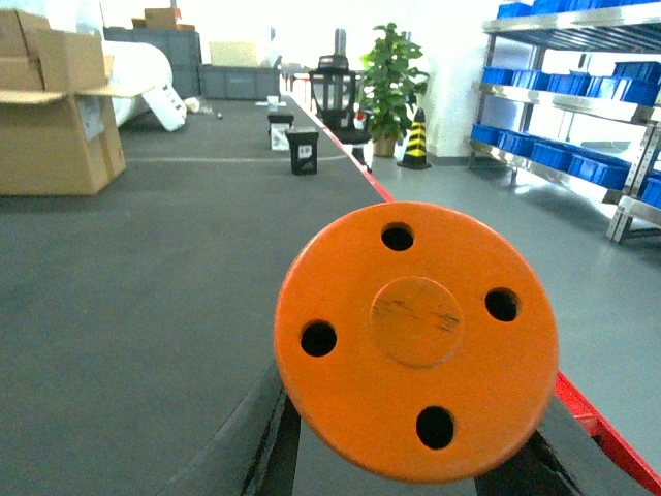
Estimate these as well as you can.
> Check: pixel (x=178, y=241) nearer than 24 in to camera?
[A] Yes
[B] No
B
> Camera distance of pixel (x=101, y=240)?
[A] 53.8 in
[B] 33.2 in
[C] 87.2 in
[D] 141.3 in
B
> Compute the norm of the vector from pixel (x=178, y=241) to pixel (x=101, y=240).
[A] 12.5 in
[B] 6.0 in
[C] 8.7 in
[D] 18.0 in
B
